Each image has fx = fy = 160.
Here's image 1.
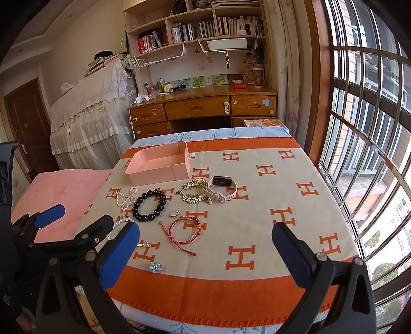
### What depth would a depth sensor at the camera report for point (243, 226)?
It's 10.9 inches away.

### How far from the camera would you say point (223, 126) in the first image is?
I'd estimate 50.5 inches.

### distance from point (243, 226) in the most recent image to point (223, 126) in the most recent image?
44.7 inches

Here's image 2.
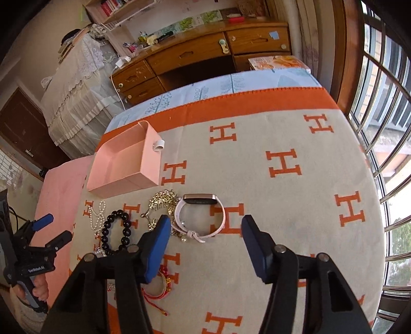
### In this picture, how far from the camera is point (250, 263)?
Depth: 6.3 inches.

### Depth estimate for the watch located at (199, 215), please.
I'd estimate 8.3 inches.

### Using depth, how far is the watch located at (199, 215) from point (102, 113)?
Somewhere around 51.0 inches.

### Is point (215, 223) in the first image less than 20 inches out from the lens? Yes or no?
Yes.

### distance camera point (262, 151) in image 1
It's about 18.0 inches away.

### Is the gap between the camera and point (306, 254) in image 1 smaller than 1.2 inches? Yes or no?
No.

